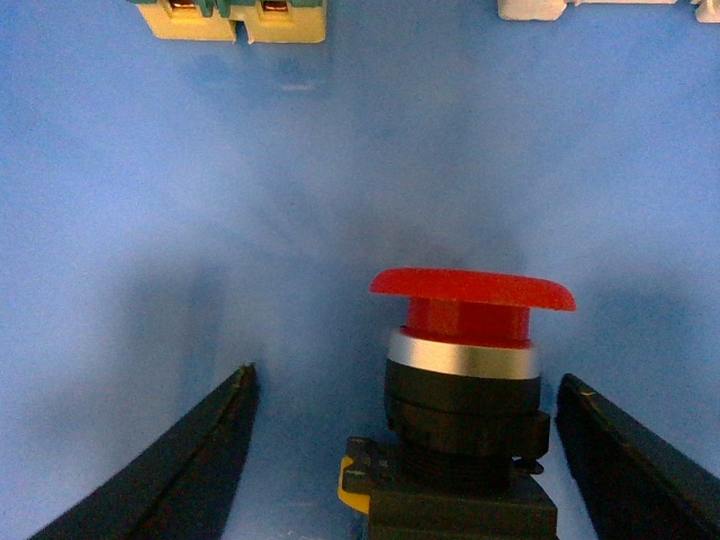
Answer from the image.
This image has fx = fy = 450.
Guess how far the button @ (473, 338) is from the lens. 8.5 cm
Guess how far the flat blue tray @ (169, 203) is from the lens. 11.3 cm
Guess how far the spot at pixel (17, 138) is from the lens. 11.4 cm
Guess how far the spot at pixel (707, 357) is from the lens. 10.8 cm
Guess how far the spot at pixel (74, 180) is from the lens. 11.3 cm
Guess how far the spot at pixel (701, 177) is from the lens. 11.4 cm
